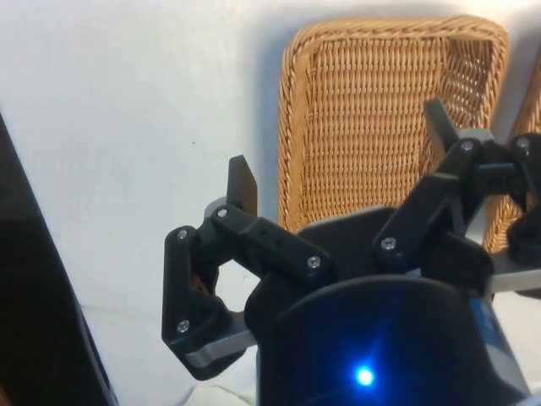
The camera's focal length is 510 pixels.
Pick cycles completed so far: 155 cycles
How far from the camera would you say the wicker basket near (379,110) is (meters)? 0.527 m
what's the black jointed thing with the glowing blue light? It's the robot's gripper.
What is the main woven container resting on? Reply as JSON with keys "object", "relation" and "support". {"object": "wicker basket", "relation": "on", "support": "white surface"}
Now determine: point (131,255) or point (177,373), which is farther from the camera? point (177,373)
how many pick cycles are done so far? 155 cycles
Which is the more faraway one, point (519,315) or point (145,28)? point (519,315)
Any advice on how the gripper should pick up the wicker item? Pinch it gently by the rim so the weave doesn't get crushed.
